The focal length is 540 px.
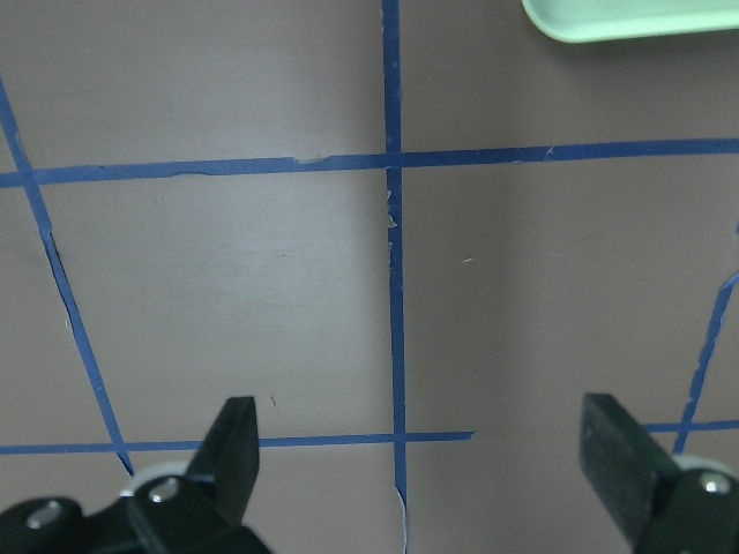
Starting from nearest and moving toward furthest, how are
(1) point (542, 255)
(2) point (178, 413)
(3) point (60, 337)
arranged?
(1) point (542, 255), (3) point (60, 337), (2) point (178, 413)

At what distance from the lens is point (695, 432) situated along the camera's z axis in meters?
0.45

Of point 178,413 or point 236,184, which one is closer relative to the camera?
point 236,184

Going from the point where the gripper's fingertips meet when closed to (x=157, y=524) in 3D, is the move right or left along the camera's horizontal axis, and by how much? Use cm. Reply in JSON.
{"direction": "left", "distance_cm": 4.8}

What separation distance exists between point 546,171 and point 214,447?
294mm

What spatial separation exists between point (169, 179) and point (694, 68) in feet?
1.09

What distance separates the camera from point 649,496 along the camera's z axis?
107 mm

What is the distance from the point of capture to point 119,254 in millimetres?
372

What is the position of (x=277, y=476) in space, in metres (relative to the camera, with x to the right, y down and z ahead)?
(-0.088, 0.174, 0.469)

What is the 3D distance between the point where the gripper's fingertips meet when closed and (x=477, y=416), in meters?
0.30

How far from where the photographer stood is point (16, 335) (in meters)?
0.40

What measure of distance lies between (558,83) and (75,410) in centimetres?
43.2

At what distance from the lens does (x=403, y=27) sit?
12.24 inches

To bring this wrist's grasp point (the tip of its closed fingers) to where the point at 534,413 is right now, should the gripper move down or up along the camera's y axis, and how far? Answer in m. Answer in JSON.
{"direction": "down", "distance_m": 0.074}

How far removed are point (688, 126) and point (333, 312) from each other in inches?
10.38

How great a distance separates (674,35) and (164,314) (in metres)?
0.38

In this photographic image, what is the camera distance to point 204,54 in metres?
0.32

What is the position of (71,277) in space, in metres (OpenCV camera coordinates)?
(-0.217, 0.002, 0.380)

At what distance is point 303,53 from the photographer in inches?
12.48

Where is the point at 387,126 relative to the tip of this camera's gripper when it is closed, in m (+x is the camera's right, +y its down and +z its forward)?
(-0.006, -0.131, 0.177)

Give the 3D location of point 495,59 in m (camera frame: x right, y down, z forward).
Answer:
(0.069, -0.128, 0.319)

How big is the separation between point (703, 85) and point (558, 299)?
0.16m

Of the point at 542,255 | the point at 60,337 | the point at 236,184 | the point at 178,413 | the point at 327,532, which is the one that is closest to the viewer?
the point at 236,184

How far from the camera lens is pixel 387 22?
31.0 centimetres

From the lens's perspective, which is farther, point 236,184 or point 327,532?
point 327,532

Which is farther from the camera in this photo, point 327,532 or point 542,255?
point 327,532

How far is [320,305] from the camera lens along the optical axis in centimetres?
39.1
